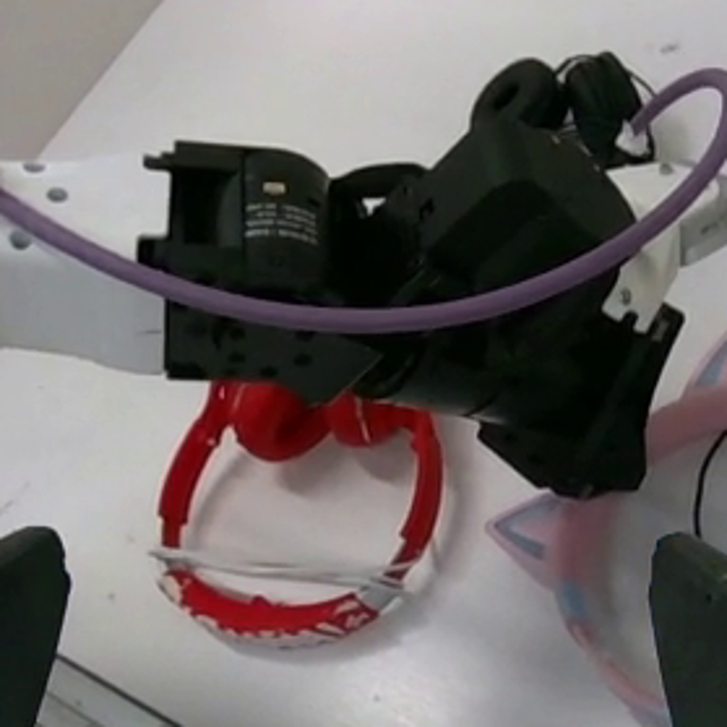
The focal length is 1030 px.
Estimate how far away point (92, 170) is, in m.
0.348
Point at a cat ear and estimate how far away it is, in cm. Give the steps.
Location: (522, 530)
Edge pixels: (487, 532), (552, 541)
Span in the image = sqrt((552 - 487)**2 + (541 - 532)**2) = 66 px
Actual span ~ 3.3 cm
Distance = focal length * actual span / span in the image = 1030 * 3.3 / 66 = 51.5 cm
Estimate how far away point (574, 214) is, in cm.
33.8
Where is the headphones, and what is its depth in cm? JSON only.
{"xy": [274, 426], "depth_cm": 60.0}
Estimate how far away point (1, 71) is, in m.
0.926
